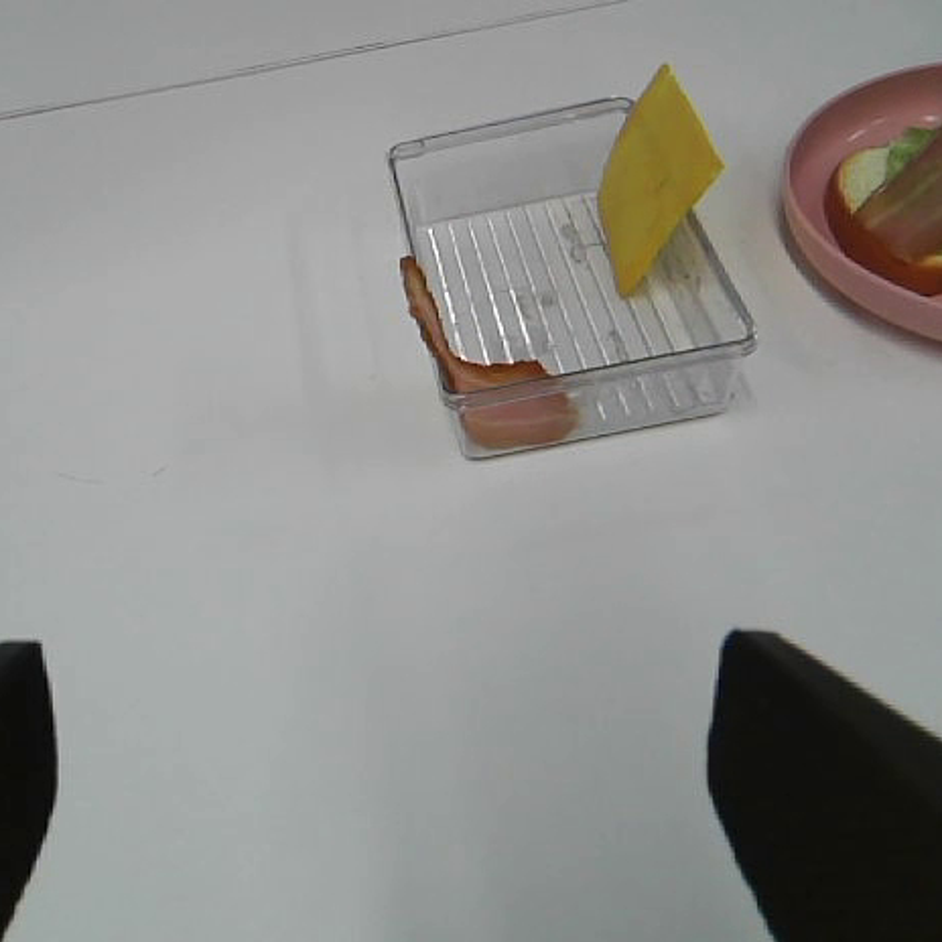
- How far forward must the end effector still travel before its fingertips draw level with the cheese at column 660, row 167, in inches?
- 15.6 in
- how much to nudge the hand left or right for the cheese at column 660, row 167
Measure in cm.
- 14.0 cm to the right
